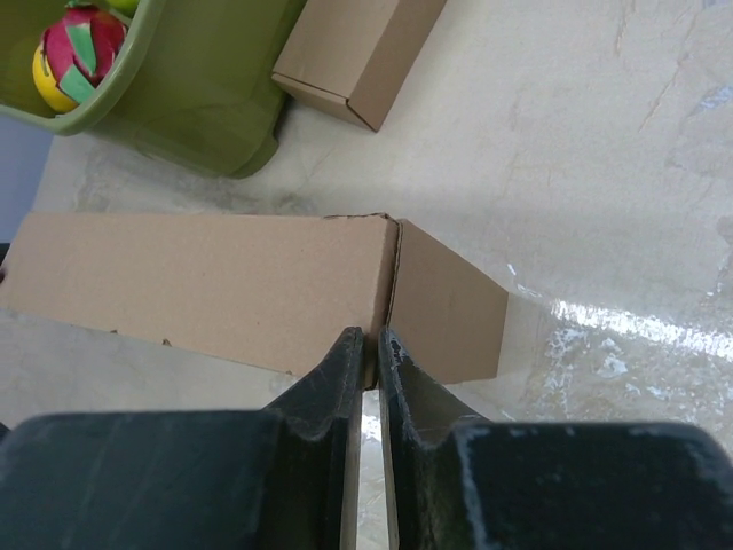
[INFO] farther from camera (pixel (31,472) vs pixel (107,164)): Pixel (107,164)
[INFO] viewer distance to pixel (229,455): 3.2 centimeters
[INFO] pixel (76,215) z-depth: 25.0 centimeters
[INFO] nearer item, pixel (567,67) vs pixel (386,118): Pixel (567,67)
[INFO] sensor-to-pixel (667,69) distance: 28.9 centimeters
